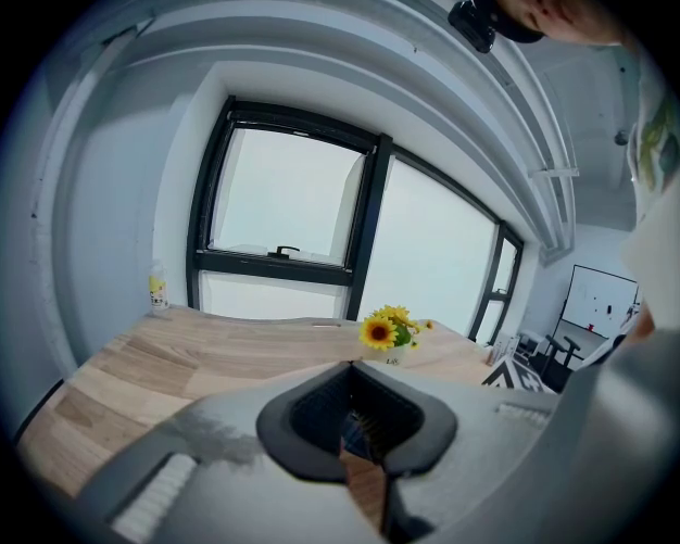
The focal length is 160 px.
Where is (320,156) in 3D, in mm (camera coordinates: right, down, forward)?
(-109, -644, 807)

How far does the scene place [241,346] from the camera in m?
0.396

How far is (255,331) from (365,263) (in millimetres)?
648

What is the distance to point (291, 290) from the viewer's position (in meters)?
0.901

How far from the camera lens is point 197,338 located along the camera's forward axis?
0.367m

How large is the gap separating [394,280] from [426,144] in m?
0.897

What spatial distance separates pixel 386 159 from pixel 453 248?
912 mm

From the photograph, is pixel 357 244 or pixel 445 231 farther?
pixel 445 231

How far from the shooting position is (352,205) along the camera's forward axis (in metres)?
0.924

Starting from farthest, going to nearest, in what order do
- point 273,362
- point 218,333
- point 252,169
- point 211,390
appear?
point 252,169
point 218,333
point 273,362
point 211,390

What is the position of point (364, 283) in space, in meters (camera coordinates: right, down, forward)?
(0.142, 0.069, 0.937)

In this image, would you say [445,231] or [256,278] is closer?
[256,278]

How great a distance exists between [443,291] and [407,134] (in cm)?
121.1

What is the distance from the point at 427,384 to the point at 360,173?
1045mm

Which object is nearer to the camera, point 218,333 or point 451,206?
point 218,333

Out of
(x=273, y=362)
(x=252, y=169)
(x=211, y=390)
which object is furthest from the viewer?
(x=252, y=169)

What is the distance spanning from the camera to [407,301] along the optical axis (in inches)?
45.63

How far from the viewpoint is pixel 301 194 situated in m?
0.835

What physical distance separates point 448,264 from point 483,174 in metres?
0.746

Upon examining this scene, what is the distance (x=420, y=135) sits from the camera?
703 millimetres

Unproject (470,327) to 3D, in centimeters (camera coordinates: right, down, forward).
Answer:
(152.0, 64.1, 153.6)

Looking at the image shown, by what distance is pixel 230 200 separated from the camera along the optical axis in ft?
2.436

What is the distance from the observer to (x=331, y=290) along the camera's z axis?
970 mm
